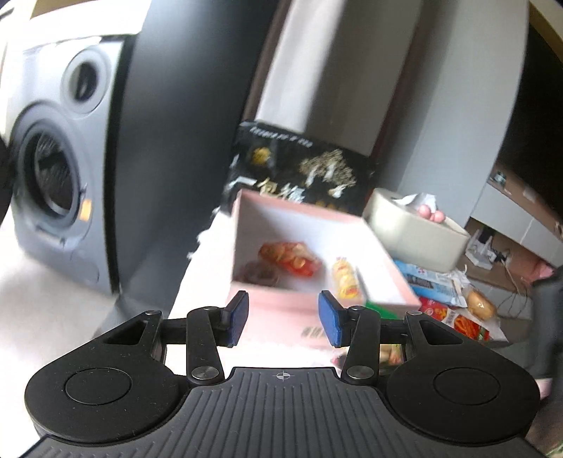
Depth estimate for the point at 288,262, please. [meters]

Around 0.339 meters

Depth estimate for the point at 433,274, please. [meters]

Around 0.423 meters

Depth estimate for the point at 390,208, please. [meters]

Around 0.436 meters

